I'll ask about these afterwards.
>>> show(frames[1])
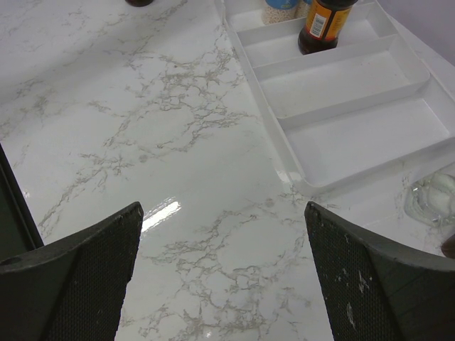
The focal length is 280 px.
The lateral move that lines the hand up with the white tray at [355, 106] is 0.205m right.
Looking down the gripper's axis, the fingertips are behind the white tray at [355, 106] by 0.271m.
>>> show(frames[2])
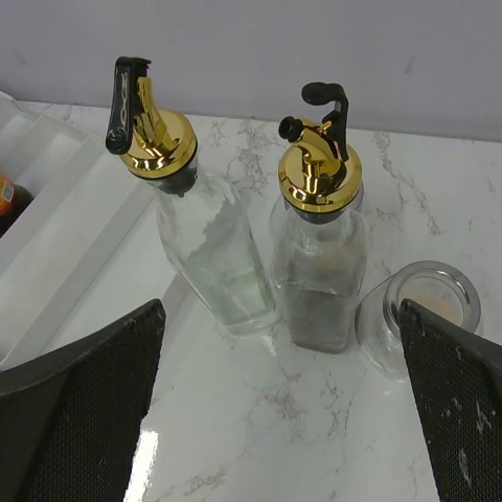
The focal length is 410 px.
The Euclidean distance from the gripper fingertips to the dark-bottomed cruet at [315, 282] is 0.086m.
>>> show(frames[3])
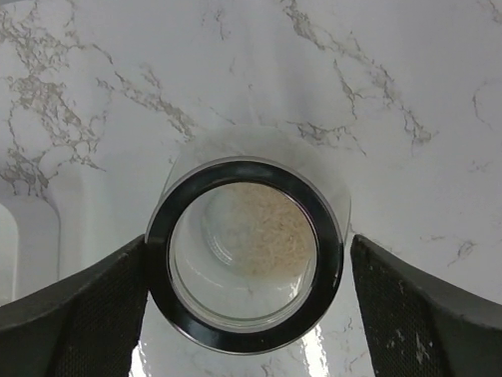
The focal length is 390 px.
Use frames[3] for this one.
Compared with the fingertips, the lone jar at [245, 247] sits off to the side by 0.003m left.
